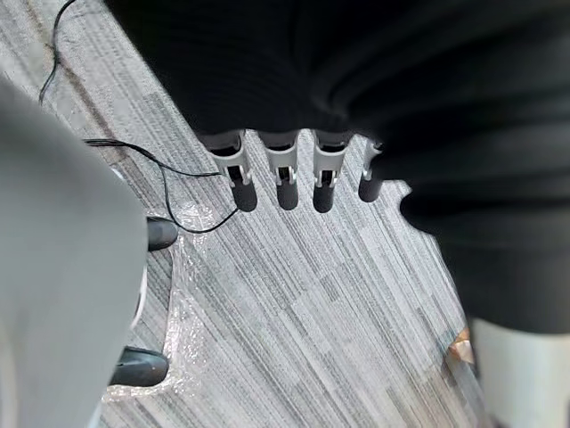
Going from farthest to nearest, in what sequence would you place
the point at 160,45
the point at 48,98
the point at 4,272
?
the point at 48,98 → the point at 4,272 → the point at 160,45

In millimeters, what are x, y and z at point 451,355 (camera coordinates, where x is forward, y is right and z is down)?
(811, 477, 399)

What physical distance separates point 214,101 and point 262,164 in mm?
536

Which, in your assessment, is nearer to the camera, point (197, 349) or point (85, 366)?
point (85, 366)

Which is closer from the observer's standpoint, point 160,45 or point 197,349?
point 160,45

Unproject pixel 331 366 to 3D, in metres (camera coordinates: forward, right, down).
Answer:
(0.679, 0.099, 0.363)

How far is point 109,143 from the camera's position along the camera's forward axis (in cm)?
49.5

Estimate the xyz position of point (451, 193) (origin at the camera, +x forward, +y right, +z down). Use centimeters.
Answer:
(6.2, 3.7, -0.7)

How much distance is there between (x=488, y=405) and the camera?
87 mm

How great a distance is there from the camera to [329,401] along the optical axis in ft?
2.234

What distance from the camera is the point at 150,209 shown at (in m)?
0.526

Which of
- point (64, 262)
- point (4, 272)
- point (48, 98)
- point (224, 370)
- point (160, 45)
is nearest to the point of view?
point (160, 45)

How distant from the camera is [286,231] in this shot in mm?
630

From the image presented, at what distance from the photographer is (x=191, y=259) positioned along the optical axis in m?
0.560

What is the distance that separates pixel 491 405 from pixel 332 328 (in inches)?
24.73

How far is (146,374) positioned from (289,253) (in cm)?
36.3

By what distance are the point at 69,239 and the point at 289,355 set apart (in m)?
0.582

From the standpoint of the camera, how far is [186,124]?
21.18 inches

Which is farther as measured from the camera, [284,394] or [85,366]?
[284,394]

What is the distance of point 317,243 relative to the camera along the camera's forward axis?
0.656 metres

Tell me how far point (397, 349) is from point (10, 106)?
2.808 ft

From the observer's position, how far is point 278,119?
0.270 feet

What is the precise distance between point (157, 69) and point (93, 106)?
55.1cm
